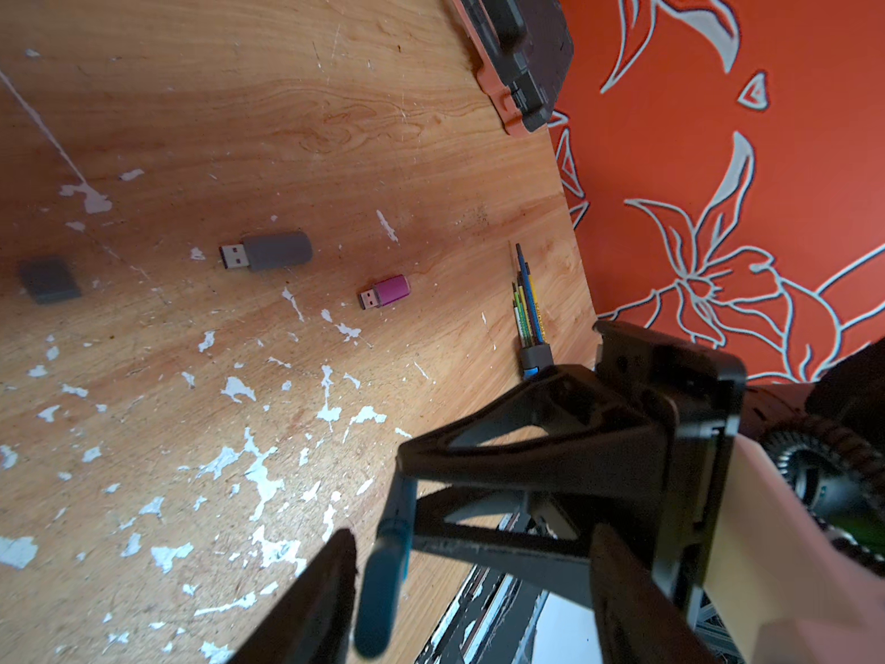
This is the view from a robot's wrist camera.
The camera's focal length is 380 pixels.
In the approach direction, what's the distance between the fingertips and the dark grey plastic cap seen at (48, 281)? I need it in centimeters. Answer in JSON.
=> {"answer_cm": 8.8}
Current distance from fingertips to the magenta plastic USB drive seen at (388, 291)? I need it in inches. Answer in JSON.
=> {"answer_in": 8.8}
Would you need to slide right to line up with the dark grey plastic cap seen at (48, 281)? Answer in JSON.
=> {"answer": false}
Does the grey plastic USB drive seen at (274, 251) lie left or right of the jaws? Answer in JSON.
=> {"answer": "left"}
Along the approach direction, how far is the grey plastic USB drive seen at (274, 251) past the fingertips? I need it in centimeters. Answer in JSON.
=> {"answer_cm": 16.3}
